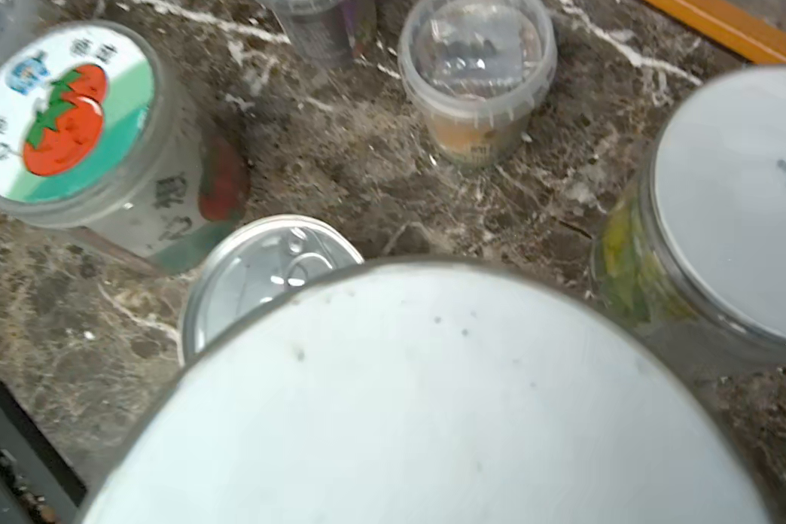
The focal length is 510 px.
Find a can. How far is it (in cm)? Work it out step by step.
Pixel: (280, 250)
Opposite edges: (183, 311), (332, 227)
Span in pixels = sqrt((332 - 183)^2 + (311 - 227)^2) = 171 px
Real span: about 6.6 cm
Depth = focal length * real span / span in pixels = 510 * 6.6 / 171 = 19.7 cm
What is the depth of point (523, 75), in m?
0.217
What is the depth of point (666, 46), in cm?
28.7
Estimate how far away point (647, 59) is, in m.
0.284
